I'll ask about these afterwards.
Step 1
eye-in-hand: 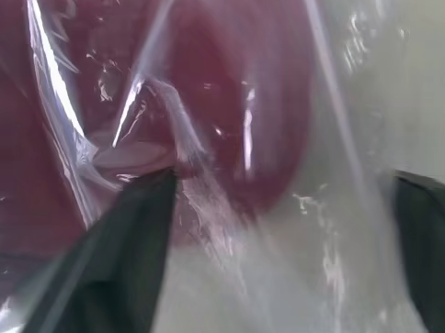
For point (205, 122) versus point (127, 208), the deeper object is point (205, 122).
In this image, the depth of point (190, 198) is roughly 10.6 cm.
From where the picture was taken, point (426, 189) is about 8.2 cm away.
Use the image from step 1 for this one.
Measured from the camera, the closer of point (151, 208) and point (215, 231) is point (151, 208).
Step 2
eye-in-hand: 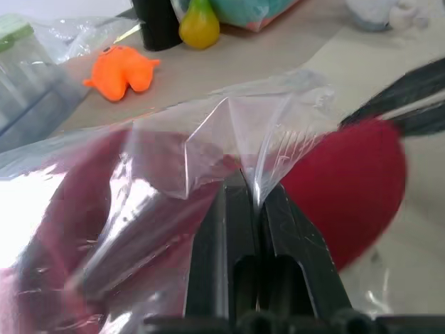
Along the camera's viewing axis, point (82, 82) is 37.0 cm out.
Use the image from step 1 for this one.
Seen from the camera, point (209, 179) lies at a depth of 10.3 cm.
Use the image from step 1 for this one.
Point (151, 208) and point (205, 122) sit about 3.0 cm from each other.
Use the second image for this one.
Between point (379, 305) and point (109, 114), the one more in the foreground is point (379, 305).
